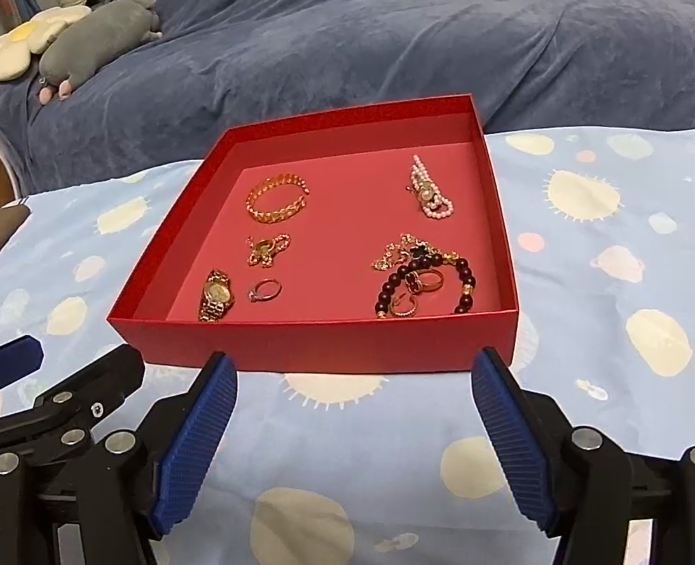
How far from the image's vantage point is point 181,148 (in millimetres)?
907

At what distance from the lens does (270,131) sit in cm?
39.6

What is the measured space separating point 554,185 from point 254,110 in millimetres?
685

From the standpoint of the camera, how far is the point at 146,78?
85.8 centimetres

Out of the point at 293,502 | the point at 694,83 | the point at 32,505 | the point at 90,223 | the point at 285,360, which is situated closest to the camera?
the point at 32,505

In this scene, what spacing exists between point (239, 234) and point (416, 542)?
0.897 feet

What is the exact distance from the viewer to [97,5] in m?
1.282

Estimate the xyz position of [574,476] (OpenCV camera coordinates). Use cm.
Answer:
(4.4, 3.9, 7.0)

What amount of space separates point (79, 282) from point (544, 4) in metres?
0.939

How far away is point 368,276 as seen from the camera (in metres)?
0.293

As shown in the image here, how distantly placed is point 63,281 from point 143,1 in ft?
3.896

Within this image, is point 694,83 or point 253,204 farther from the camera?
point 694,83

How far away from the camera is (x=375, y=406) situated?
0.745 feet

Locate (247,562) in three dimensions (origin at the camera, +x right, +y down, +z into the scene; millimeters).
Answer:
(-49, 139, 176)

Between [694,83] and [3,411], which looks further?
[694,83]

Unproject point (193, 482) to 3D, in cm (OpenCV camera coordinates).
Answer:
(-3.3, 4.4, 8.3)

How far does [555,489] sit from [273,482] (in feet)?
0.561

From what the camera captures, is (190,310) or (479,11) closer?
(190,310)

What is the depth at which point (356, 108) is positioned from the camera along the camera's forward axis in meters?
0.368

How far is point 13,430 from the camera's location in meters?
0.087

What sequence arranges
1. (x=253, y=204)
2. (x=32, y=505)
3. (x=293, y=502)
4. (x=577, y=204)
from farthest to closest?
(x=253, y=204) → (x=577, y=204) → (x=293, y=502) → (x=32, y=505)

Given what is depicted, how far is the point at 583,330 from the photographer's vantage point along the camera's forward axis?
8.94 inches

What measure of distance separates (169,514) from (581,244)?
290mm
